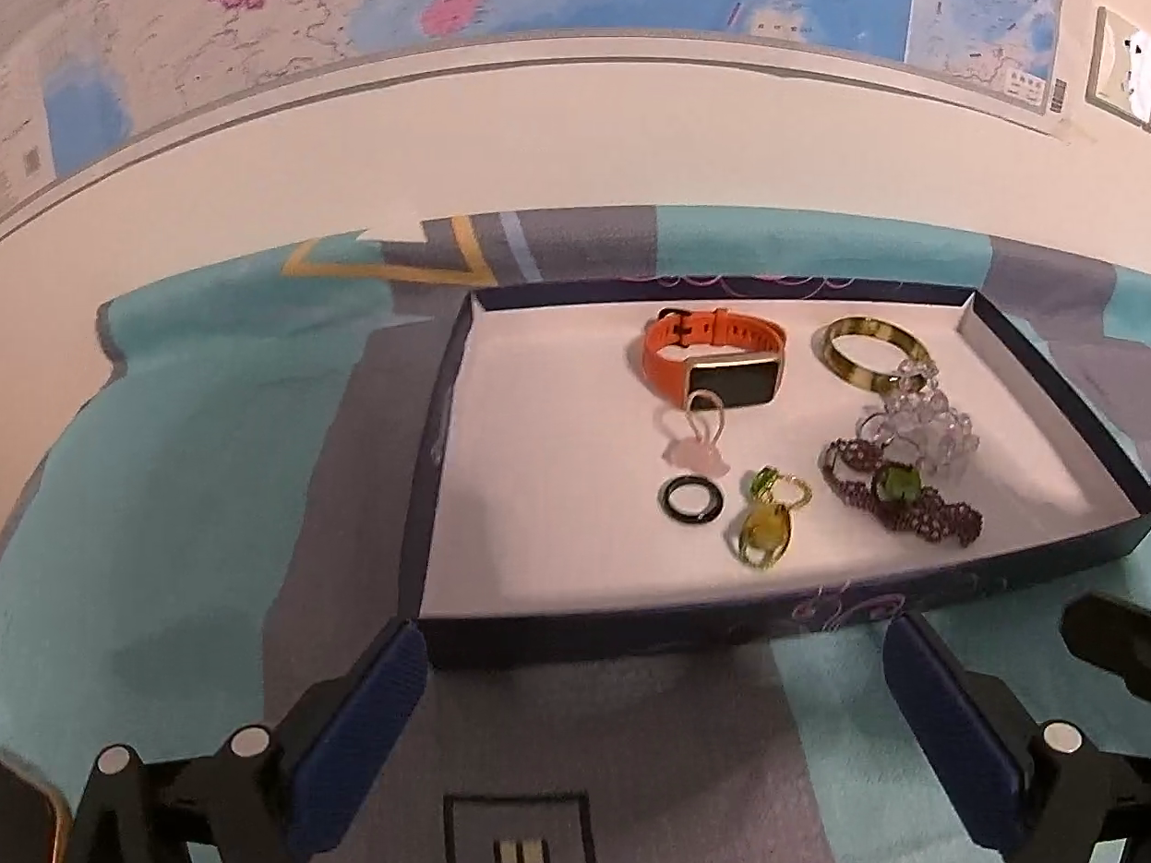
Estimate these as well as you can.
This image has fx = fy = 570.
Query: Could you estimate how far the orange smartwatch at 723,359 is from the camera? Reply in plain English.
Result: Around 23.2 centimetres.
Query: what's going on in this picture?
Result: a gripper is facing a shallow white-lined box on a teal and gray patterned cloth, with an assortment of rings, bracelets and a watch inside and a map on the wall behind.
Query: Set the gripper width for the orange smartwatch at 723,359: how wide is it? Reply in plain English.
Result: It measures about 6.4 centimetres.
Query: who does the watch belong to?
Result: can't tell from the photo
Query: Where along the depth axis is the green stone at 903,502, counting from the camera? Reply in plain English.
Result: Approximately 20.7 centimetres.
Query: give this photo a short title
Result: jewelry and a watch in a shallow box
